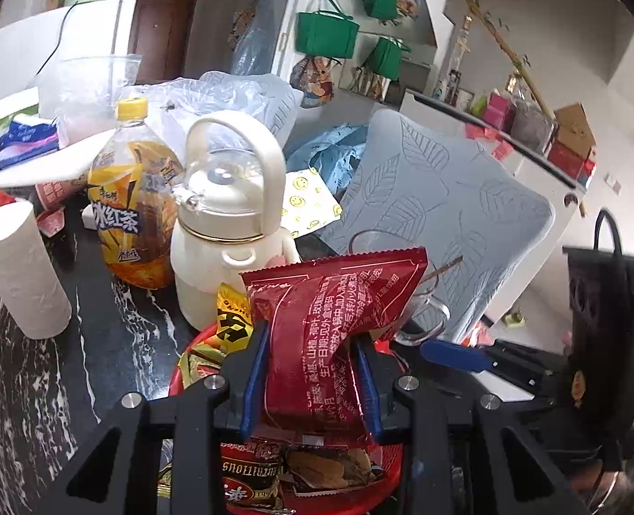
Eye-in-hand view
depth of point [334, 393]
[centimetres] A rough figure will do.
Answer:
around 9 cm
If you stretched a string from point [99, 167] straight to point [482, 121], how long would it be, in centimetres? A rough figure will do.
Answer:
around 157 cm
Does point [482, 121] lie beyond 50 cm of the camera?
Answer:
yes
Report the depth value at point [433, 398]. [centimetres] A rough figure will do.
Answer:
around 7 cm
